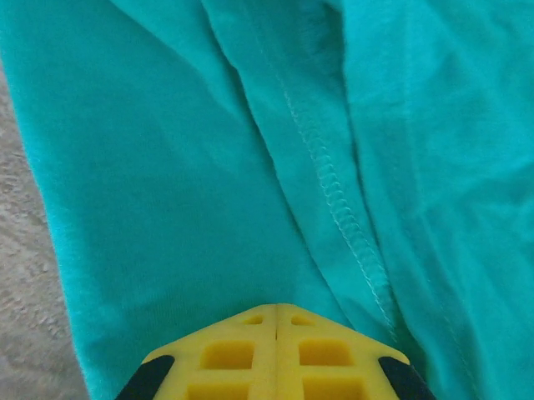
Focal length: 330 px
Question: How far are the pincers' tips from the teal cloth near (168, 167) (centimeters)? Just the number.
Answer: 5.3

